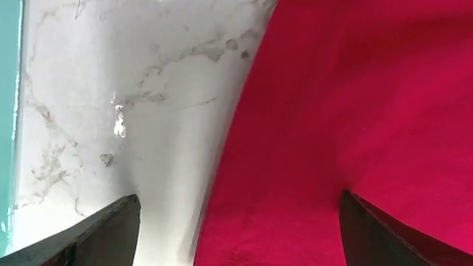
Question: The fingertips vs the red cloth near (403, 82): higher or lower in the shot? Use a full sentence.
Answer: The fingertips are lower in the shot.

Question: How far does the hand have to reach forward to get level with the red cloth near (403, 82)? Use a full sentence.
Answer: In the pointing direction, the distance still to close between the jaws and the red cloth near (403, 82) is 2.1 cm.

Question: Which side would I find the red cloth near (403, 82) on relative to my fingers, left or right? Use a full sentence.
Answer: To grasp the red cloth near (403, 82), the jaws have to slide right.

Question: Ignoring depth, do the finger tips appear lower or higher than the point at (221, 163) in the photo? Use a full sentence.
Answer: The finger tips are lower in the photo.

